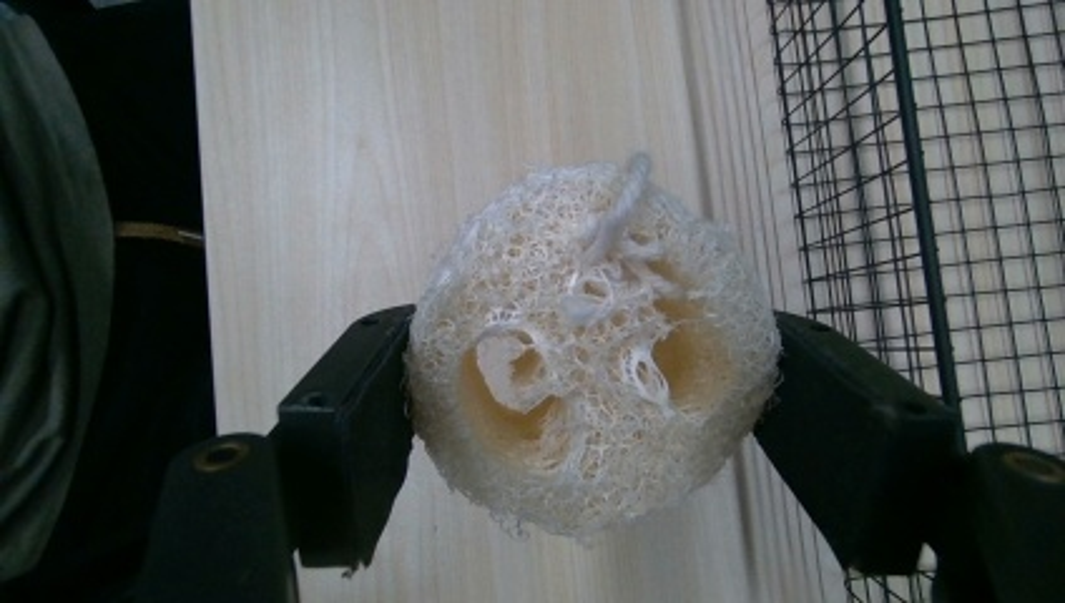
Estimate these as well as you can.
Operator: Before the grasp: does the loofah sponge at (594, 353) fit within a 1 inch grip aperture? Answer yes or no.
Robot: No.
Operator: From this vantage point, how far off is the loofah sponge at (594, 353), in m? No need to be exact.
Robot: 0.07 meters or so.
